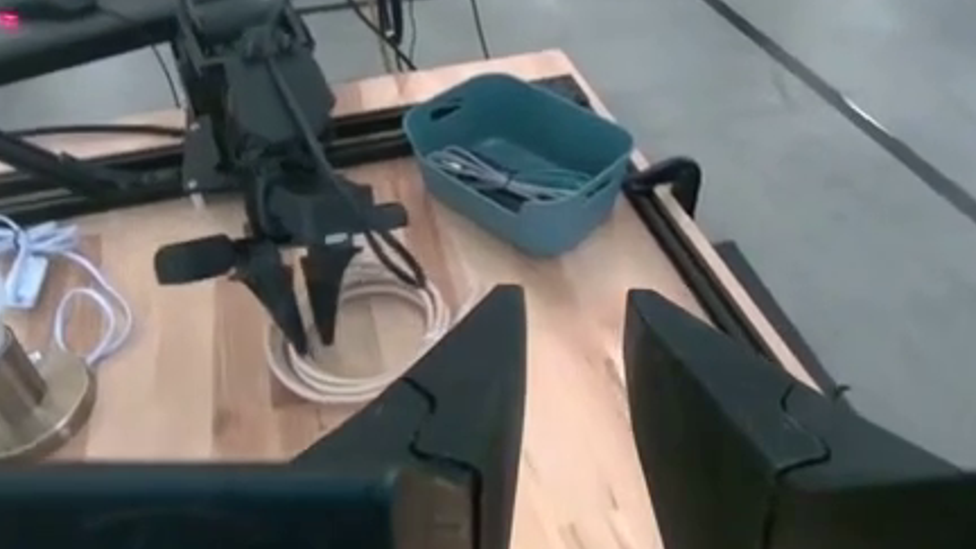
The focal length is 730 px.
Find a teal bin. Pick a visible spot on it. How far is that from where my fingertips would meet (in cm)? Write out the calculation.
Where the fingertips would meet: at (579, 315), depth: about 10.9 cm
Teal bin: at (498, 118), depth: about 78.8 cm
Ahead = object depth - fingertip depth = 78.8 - 10.9 = 67.9 cm
Right of the fingertips: about -2.1 cm
Down from the fingertips: about -9.5 cm
Total distance = sqrt(ahead^2 + right^2 + down^2) = sqrt(67.9^2 + (-2.1)^2 + (-9.5)^2) = 68.6 cm
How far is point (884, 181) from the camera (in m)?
2.214
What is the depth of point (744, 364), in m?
0.079
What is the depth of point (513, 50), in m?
2.864
